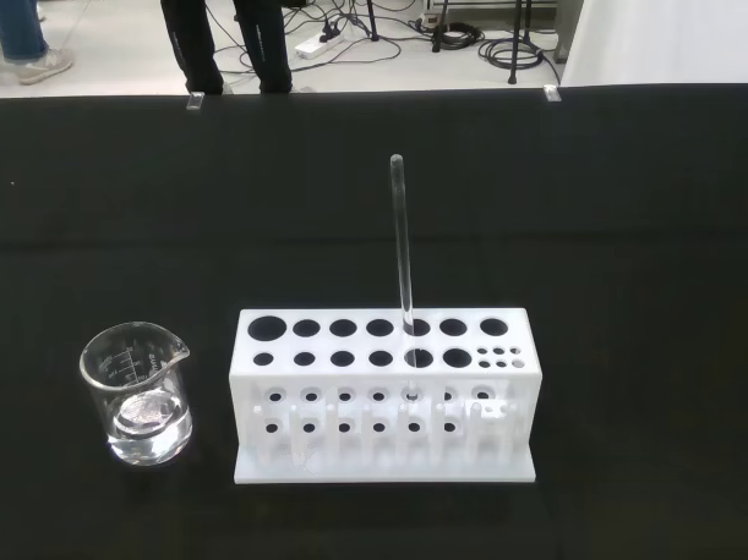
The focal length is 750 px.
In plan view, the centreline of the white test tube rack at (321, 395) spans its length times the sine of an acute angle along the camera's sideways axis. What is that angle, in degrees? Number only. 89
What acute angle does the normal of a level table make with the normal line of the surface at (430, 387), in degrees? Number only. 88
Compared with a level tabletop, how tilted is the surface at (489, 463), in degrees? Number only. 40
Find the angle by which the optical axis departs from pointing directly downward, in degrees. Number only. 49
